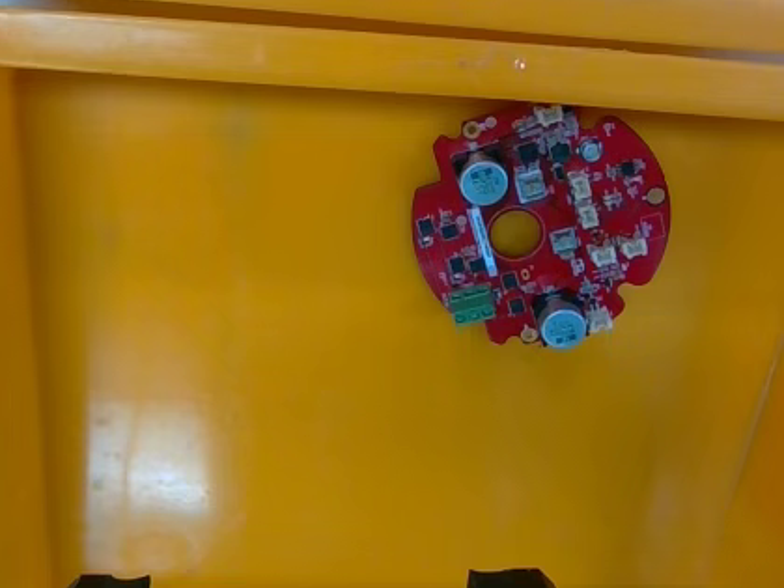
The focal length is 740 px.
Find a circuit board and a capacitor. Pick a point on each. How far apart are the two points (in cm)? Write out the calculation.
Circuit board: at (598, 210), depth ≈ 26.2 cm
Capacitor: at (480, 182), depth ≈ 24.7 cm
Offset in the image plane ≈ 4.6 cm
Depth offset = 26.2 − 24.7 = 1.5 cm
Distance = √(offset in the image plane² + depth offset²) = √(4.6² + 1.5²) = 4.8 cm
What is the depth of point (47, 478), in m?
0.310
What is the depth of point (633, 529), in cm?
32.6
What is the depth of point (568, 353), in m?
0.295
